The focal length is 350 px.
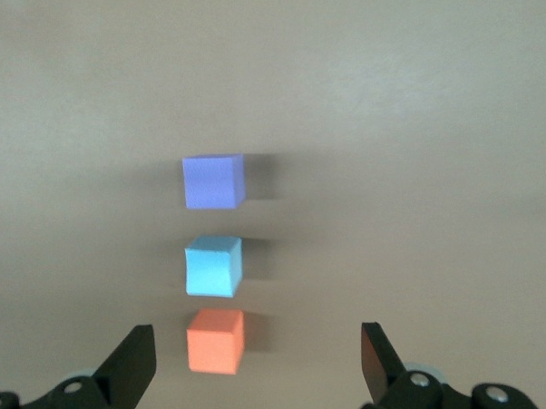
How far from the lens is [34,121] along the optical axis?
488 mm

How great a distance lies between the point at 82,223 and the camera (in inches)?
20.30

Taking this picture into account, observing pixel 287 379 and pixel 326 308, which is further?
pixel 287 379

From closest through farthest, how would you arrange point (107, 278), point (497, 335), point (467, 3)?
point (467, 3) → point (497, 335) → point (107, 278)

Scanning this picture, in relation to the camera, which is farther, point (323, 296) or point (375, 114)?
point (323, 296)

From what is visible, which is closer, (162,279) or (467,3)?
(467,3)

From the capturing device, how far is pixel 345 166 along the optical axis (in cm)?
44.8

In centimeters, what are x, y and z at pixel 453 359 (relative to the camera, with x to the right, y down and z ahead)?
(25.8, 22.1, 49.0)

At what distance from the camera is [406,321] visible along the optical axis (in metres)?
0.49

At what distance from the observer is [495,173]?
16.76 inches

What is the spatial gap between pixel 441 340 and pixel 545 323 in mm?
137

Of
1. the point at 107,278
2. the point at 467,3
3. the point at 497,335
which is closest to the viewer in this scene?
the point at 467,3

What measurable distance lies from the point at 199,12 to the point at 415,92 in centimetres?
28.2

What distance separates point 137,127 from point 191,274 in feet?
0.69

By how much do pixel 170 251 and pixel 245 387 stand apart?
24.4cm

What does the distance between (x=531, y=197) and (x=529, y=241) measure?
59 millimetres

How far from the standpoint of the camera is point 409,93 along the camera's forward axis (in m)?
0.42

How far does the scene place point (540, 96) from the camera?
15.72 inches

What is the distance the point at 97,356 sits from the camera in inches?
22.35

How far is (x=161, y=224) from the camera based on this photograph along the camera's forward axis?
0.50m

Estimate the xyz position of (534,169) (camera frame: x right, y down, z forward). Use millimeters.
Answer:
(321, -43, 419)

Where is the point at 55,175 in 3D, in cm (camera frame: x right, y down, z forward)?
(-30.9, -4.1, 50.3)

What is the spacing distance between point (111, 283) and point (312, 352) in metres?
0.32
